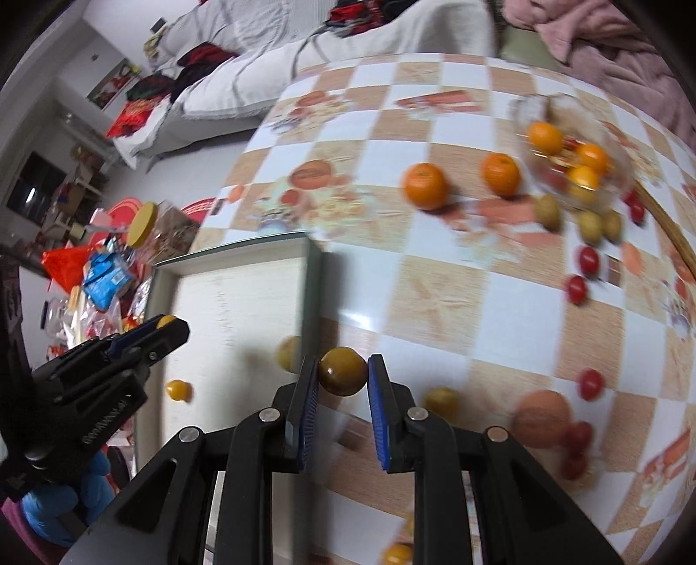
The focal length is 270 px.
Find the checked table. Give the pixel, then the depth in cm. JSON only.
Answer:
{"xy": [435, 282], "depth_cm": 18.7}

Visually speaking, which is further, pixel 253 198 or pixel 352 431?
pixel 253 198

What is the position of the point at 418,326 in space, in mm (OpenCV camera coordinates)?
(54, 21, 182)

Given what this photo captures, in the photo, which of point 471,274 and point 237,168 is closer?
point 471,274

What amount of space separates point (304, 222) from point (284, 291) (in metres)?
0.071

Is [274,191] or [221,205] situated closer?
[274,191]

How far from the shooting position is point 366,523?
0.483 ft

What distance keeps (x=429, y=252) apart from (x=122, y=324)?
25.44 inches

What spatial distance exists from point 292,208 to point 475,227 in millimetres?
172

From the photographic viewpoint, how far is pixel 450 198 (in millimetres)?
201

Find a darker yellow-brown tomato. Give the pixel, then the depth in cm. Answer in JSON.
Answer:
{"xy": [342, 371], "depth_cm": 11.0}

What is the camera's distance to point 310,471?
17.5cm

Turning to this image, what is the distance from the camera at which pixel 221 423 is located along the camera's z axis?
208 mm

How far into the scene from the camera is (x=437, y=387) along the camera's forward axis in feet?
0.541

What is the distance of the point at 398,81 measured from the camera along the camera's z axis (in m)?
0.269

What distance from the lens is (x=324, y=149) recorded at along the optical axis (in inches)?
10.58

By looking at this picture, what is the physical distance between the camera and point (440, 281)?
0.610 feet

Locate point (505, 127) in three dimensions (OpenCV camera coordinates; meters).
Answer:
(0.172, -0.178, 0.201)

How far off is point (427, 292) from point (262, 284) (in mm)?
143
